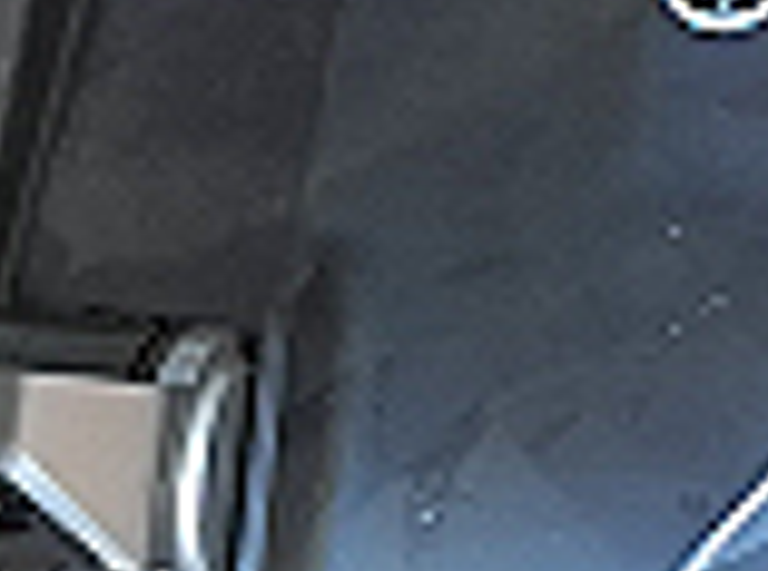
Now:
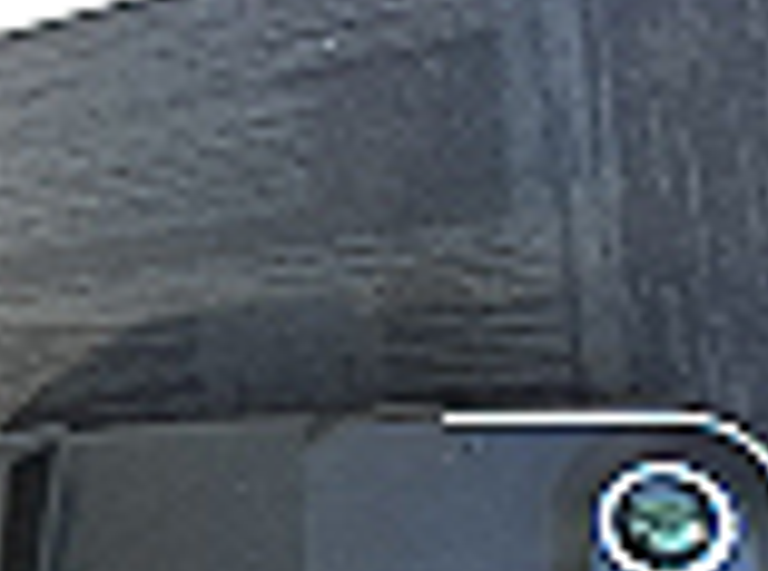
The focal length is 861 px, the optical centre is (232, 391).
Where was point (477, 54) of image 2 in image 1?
out of view
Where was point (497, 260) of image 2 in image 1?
out of view
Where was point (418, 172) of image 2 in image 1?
out of view
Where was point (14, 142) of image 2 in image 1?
out of view
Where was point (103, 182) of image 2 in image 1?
out of view
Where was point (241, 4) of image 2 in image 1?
out of view
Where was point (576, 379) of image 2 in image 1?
hidden
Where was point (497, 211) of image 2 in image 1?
out of view
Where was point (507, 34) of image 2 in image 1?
out of view
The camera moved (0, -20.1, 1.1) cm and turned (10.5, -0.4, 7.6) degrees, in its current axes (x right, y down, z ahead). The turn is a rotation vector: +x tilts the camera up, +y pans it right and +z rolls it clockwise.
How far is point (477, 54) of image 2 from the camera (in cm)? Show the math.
In image 1: out of view, so can't triangulate
Depth: about 74.2 cm
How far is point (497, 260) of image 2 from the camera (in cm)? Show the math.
In image 1: out of view, so can't triangulate
Depth: about 71.0 cm
